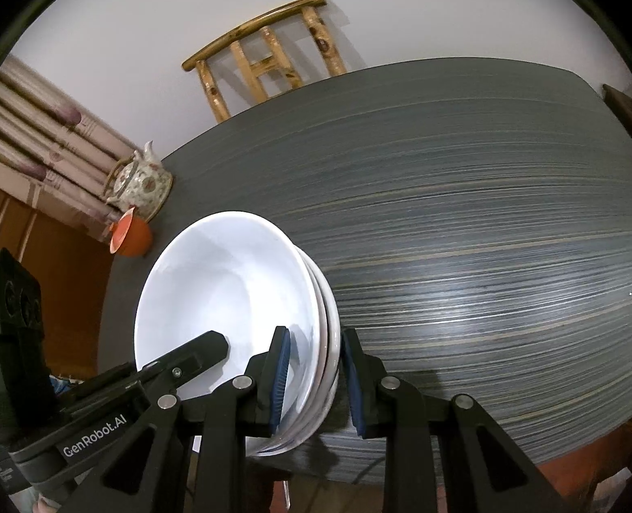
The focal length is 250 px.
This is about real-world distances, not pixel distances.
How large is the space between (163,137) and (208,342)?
918 millimetres

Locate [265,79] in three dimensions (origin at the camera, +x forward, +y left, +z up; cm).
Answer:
(50.8, 12.4, 44.6)

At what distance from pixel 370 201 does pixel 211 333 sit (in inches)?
7.48

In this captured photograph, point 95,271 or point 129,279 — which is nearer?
point 129,279

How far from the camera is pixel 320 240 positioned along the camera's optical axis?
251 millimetres

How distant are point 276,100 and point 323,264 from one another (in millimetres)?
371

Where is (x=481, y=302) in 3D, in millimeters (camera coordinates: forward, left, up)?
(167, -133, -35)

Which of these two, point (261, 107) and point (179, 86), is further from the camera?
point (179, 86)

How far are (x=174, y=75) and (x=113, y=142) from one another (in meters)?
0.440

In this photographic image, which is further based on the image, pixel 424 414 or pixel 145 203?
pixel 145 203

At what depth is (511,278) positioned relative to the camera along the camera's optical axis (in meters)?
0.162

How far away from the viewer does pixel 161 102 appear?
57.3 centimetres

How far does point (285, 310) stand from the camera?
0.128 metres

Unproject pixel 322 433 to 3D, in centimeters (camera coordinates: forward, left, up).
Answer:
(17.2, -0.6, -14.7)

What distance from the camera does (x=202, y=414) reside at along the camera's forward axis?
6.1cm

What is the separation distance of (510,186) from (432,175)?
86 millimetres

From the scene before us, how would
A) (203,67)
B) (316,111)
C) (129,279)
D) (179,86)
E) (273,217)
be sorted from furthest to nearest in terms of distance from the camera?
(179,86) → (203,67) → (129,279) → (316,111) → (273,217)

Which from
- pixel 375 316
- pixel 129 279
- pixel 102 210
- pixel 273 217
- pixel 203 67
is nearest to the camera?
pixel 375 316

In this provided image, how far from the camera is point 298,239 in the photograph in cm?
26.3

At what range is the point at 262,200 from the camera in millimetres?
310

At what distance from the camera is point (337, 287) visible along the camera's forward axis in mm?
224

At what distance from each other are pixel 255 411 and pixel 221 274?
0.086m

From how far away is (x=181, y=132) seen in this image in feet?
2.329
